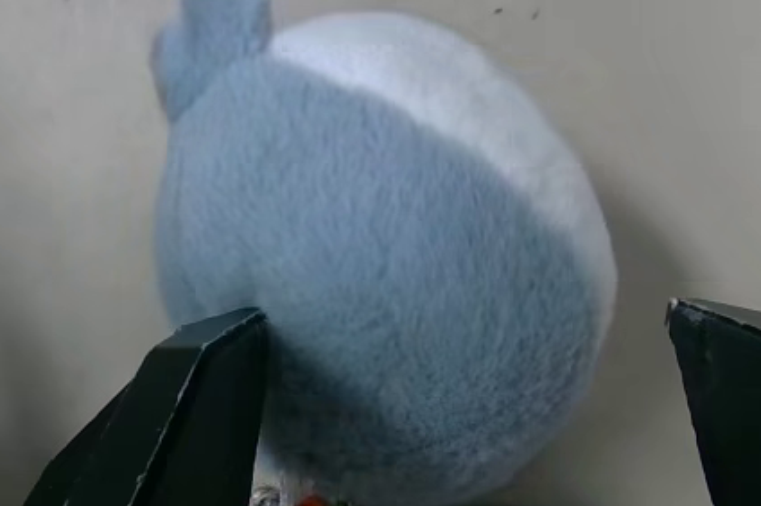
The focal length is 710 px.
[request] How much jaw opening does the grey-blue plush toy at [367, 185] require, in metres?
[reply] It measures about 0.065m.
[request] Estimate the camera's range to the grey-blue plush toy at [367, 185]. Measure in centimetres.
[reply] Looks like 9.0cm.
